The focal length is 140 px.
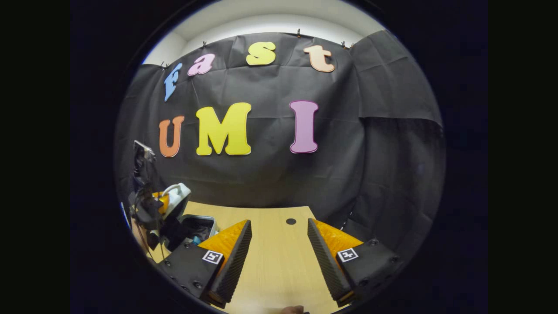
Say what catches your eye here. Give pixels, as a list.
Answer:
- open suitcase (198,226)

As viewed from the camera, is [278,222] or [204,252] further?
[278,222]

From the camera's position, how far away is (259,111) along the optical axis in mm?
704

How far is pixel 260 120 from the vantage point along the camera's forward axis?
0.716m

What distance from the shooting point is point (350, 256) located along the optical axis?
0.214 ft

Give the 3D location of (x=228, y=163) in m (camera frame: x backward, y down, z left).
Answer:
(-0.777, -0.042, 0.273)

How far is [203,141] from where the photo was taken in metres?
0.740

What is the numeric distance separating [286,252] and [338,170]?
599 mm

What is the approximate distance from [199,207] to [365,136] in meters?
1.221

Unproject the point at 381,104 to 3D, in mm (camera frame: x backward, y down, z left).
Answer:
(-587, -431, -607)

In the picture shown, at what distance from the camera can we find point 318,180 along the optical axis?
83.0 centimetres

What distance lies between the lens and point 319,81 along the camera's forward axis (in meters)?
0.663

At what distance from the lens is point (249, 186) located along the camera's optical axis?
82.0 cm

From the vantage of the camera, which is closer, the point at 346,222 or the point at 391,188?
the point at 391,188

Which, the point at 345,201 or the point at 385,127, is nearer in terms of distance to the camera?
the point at 385,127

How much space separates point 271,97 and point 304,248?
34.10 inches

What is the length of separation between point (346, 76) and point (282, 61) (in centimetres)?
42.3

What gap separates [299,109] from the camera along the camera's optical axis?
70.0 cm
